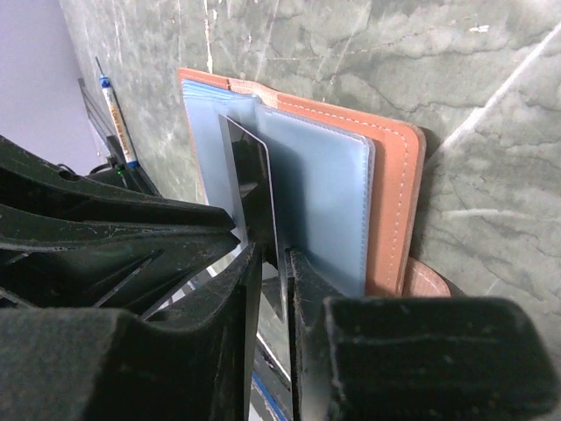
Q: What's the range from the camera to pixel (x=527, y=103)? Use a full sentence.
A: In camera coordinates, pixel (x=527, y=103) has a depth of 6.7 centimeters.
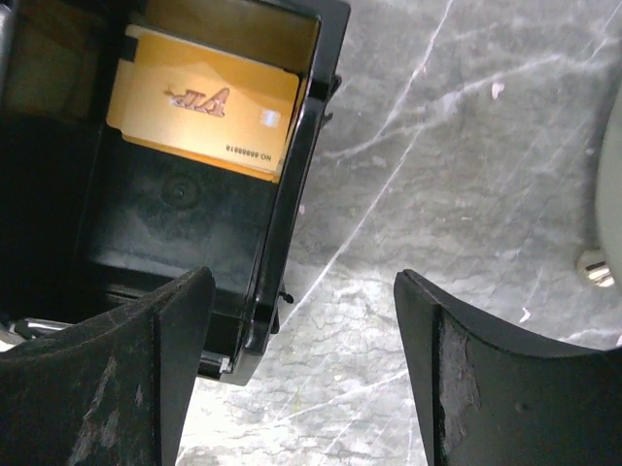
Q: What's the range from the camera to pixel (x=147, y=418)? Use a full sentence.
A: In camera coordinates, pixel (x=147, y=418) has a depth of 9.2 centimeters.
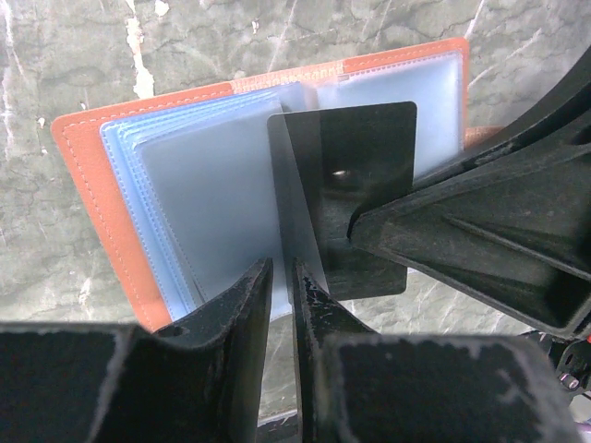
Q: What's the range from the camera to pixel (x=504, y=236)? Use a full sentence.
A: In camera coordinates, pixel (x=504, y=236) has a depth of 12.3 centimeters.
